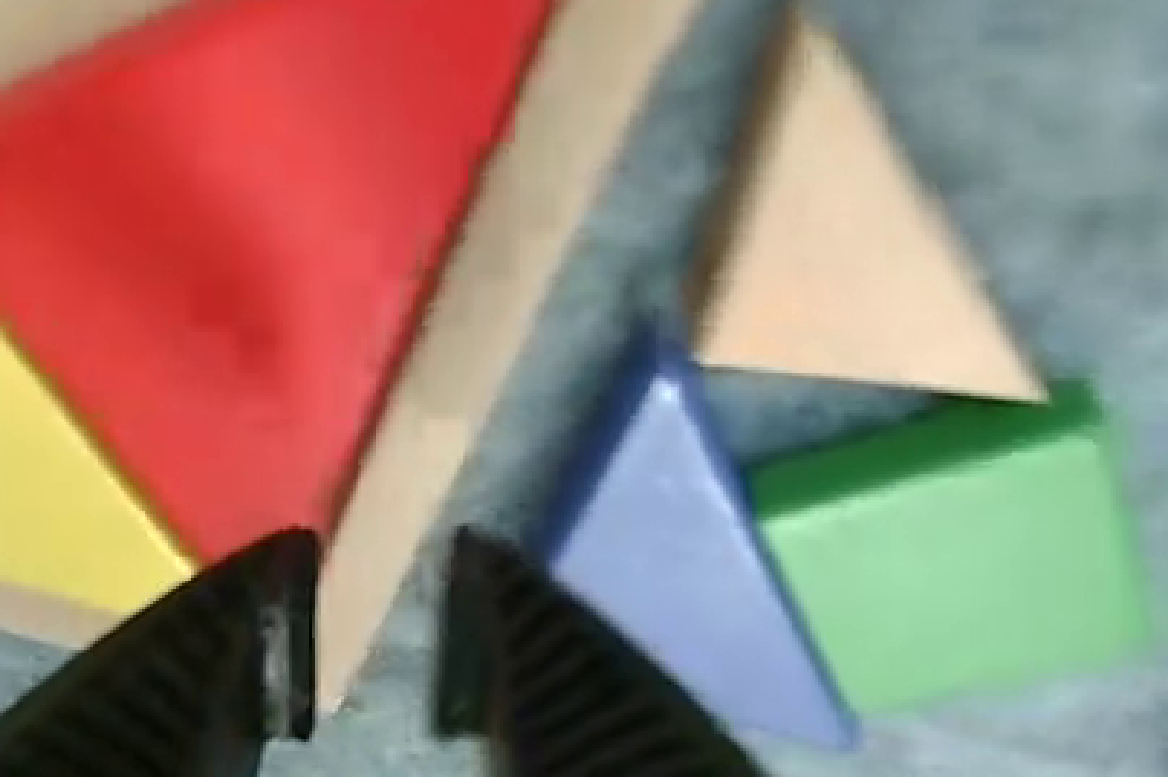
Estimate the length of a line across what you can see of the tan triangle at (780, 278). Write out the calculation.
Real size ≈ 2.5 cm
Endpoints: (688, 333), (930, 192)
Apparent size = √((930 − 688)² + (333 − 192)²) = 280 px
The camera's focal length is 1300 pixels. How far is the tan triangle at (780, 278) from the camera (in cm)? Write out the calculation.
Depth = focal length × real size / apparent size = 1300 × 2.5 / 280 = 11.6 cm
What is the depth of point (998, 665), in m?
0.145
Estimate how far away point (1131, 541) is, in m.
0.133
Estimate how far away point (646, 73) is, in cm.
10.7
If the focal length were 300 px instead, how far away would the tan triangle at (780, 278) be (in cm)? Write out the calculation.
Depth = focal length × real size / apparent size = 300 × 2.5 / 280 = 2.7 cm
